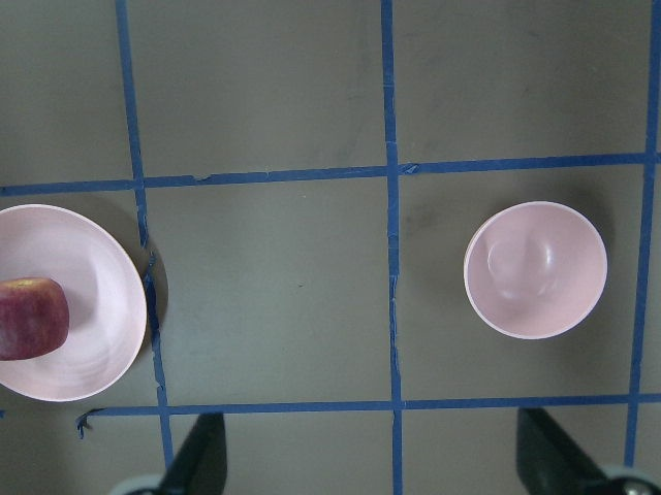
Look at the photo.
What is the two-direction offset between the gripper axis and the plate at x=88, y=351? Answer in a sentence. Aligning the claw with the plate at x=88, y=351 in the gripper's own frame takes 25.9 centimetres left and 7.8 centimetres down.
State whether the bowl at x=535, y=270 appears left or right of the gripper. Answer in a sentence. Aligning the TCP with the bowl requires a shift to the right.
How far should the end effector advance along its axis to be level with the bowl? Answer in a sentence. Projected onto the approach axis, the distance from the fingertips to the bowl comes to 29.1 centimetres.
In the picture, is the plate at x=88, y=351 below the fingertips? No.
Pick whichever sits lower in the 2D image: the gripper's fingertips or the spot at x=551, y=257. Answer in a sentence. In the 2D image, the gripper's fingertips appear lower than the spot at x=551, y=257.
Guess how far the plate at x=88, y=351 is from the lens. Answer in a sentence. Seen from the camera, the plate lies at a depth of 48.0 centimetres.
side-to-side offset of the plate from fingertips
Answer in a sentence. The sideways correction needed to align the end effector with the plate is 25.9 centimetres left.
